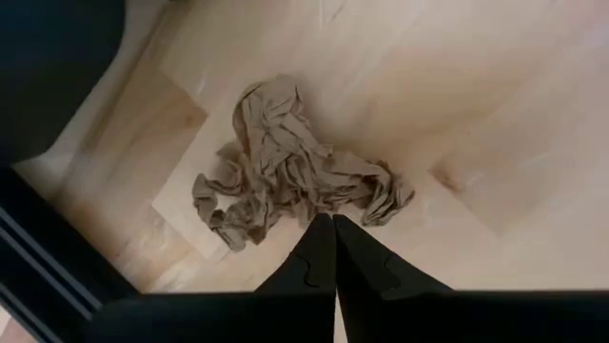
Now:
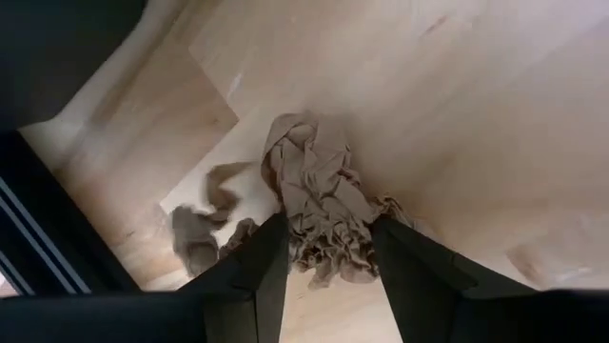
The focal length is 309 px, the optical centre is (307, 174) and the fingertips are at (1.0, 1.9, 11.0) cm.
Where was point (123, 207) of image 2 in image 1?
[117, 218]
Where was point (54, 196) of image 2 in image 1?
[53, 223]
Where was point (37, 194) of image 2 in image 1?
[37, 223]
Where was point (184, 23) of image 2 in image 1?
[154, 47]
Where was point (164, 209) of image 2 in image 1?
[156, 208]
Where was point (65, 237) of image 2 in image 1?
[67, 258]
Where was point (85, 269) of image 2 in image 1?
[89, 283]
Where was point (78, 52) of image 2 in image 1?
[69, 85]
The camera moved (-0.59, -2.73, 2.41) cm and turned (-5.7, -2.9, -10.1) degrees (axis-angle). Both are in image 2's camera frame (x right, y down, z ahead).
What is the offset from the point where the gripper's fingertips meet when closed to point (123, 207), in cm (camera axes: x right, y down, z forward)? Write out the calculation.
Match in image 1: (117, 218)
Lens distortion: small
Corrected for the turn = (117, 218) rotated by (5.7, 2.9, 10.1) degrees = (137, 155)
Shift in y = 155 - 207 = -52 px
Pixels from centre = 155 - 174 = -19 px
Depth = (focal length * move down - pixels from centre * move ahead) / shift = (309 * (-2.73) - (-19) * 2.41) / (-52) = (-843.57 - (-45.79)) / (-52) = -797.78 / (-52) = 15.3 cm
Right of the camera = (x - centre x) * depth / focal length = (123 - 307) * 15.3 / 309 = -9.1 cm
Down from the camera = (y - centre y) * depth / focal length = (207 - 174) * 15.3 / 309 = 1.6 cm
Offset = (right, down, depth) - fingertips = (-9.1, 1.6, 15.3) - (1.0, 1.9, 11.0) = (-10.1, -0.3, 4.3) cm
Between the fingers? no
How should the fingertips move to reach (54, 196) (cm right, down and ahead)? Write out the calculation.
Match in image 1: (53, 223)
Lens distortion: small
Corrected for the turn = (53, 223) rotated by (5.7, 2.9, 10.1) degrees = (77, 149)
Shift in y = 149 - 196 = -47 px
Pixels from centre = 149 - 174 = -25 px
Depth = (focal length * move down - pixels from centre * move ahead) / shift = (309 * (-2.73) - (-25) * 2.41) / (-47) = (-843.57 - (-60.25)) / (-47) = -783.32 / (-47) = 16.7 cm
Right of the camera ≈ -13.9 cm
Down from the camera ≈ 1.2 cm
Offset = (right, down, depth) - fingertips = (-13.9, 1.2, 16.7) - (1.0, 1.9, 11.0) = (-14.9, -0.7, 5.7) cm
Between the fingers? no
